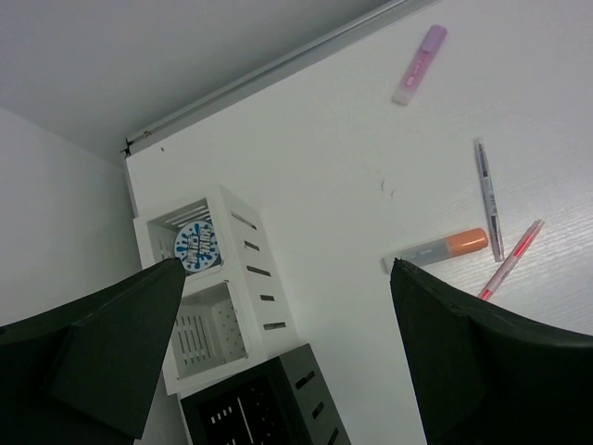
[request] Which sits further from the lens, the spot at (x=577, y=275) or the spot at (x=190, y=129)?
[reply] spot at (x=190, y=129)
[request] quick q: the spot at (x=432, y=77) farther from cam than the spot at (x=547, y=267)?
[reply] Yes.
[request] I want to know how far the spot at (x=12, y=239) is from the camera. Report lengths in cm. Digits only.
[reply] 44.8
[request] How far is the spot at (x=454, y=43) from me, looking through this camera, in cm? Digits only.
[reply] 48.5
